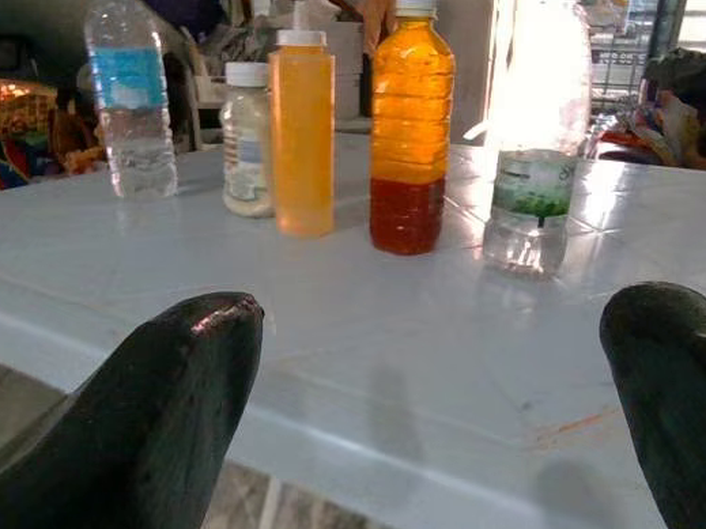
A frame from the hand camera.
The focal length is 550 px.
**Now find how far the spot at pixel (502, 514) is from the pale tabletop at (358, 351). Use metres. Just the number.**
0.120

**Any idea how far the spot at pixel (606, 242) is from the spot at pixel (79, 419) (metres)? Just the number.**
0.491

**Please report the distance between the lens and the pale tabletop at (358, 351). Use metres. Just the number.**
0.296

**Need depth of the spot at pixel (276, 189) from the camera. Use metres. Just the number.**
0.481

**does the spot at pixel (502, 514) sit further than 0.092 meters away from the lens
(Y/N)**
Y

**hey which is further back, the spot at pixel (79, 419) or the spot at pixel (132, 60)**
spot at pixel (132, 60)

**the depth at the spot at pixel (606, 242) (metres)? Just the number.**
0.480

